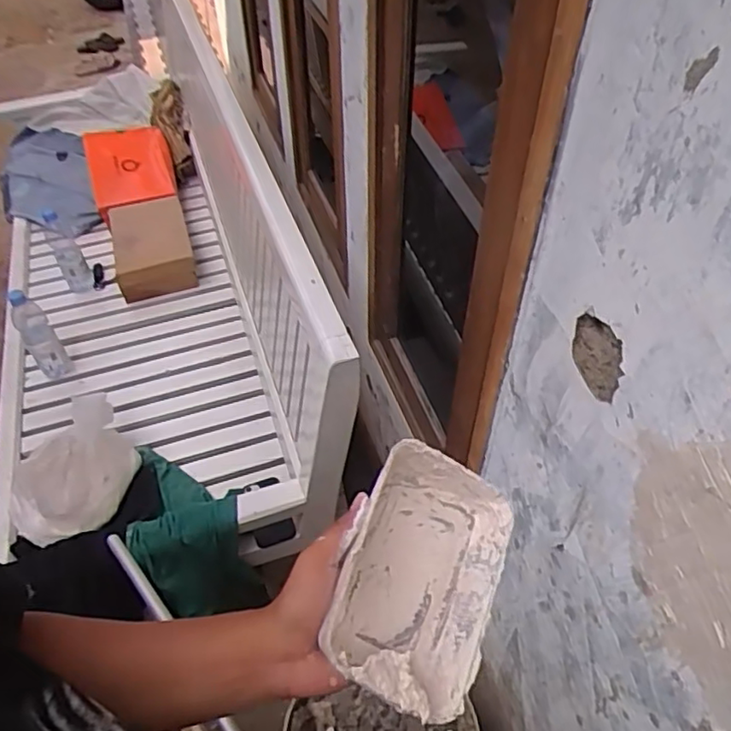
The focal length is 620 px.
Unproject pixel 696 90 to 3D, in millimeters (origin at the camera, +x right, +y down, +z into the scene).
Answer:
(193, -160, 363)

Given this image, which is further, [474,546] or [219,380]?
[219,380]

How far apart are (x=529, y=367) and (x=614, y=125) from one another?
0.273 m

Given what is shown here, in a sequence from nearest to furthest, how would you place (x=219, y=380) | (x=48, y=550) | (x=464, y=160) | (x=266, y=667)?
(x=266, y=667)
(x=48, y=550)
(x=219, y=380)
(x=464, y=160)

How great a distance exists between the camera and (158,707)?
42.5 cm

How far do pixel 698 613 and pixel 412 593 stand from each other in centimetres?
22.4

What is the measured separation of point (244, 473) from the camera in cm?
131.3

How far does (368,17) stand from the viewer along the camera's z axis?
0.942 meters

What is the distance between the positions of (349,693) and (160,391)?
818 millimetres

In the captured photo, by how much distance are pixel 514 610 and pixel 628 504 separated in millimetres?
395

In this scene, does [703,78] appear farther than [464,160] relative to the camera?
No

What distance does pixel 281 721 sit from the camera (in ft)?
3.123

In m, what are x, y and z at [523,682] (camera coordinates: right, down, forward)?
(0.229, 0.459, 0.899)

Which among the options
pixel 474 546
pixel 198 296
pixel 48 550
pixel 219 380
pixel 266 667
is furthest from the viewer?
pixel 198 296

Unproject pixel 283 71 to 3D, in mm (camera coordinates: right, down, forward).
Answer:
(-238, -851, 1797)

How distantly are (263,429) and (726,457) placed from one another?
1.104 metres

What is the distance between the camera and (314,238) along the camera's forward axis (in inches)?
68.23

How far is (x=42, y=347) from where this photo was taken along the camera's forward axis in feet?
4.882

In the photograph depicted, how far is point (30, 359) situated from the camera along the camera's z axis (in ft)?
5.205

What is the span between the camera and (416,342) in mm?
2017

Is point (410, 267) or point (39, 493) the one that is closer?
point (39, 493)

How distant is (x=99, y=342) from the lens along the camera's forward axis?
1.602m

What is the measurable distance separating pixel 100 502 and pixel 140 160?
1.201 metres
